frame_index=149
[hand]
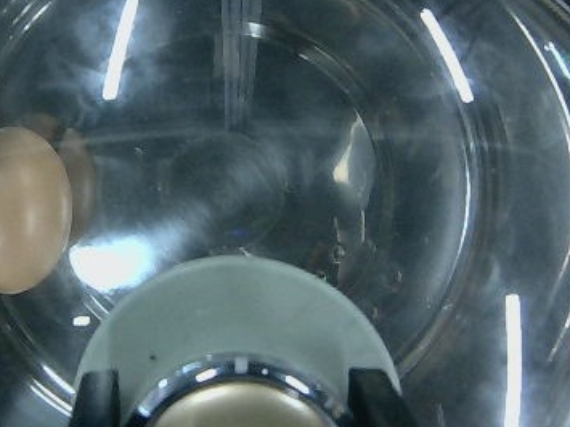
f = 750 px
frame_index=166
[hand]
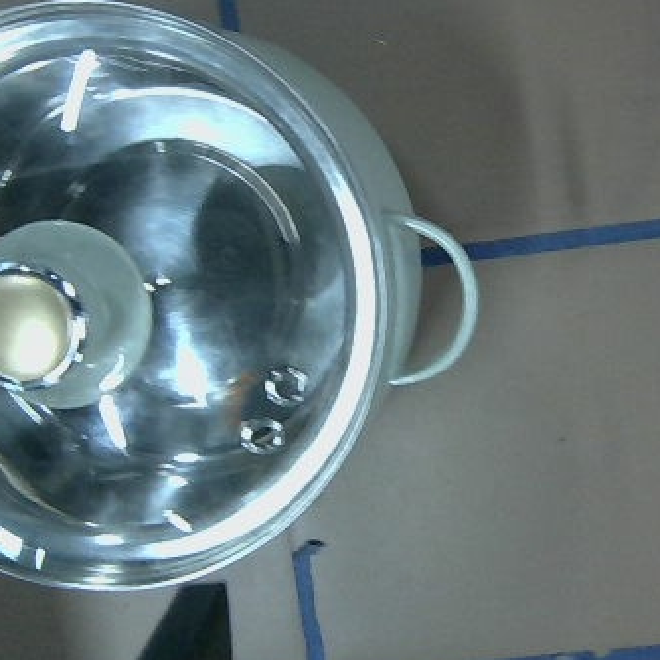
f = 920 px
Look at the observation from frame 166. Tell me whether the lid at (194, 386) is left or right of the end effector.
left
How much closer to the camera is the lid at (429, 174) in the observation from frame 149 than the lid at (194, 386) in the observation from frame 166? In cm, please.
19.2 centimetres
